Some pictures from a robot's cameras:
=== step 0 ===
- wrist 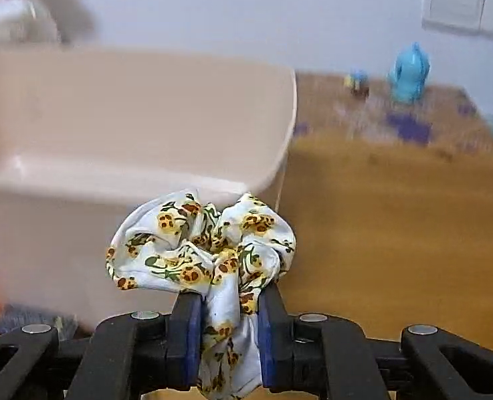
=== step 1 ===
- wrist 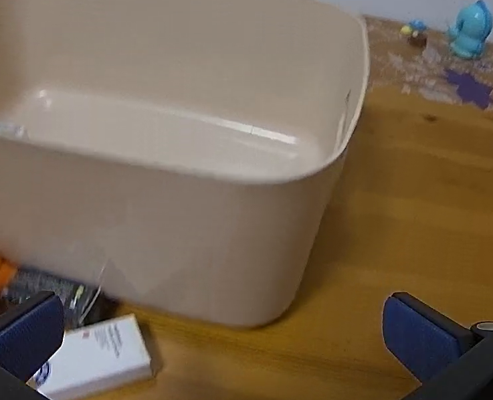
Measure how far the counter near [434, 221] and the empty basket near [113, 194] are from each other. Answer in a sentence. It's about 23.5 cm.
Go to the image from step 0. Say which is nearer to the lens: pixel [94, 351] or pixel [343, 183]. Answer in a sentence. It's pixel [94, 351].
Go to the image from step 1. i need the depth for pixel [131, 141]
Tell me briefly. Approximately 37.6 cm.
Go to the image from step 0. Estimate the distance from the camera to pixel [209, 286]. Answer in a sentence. It's roughly 13.8 cm from the lens.
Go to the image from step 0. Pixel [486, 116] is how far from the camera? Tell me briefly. Roughly 69.2 cm from the viewpoint.
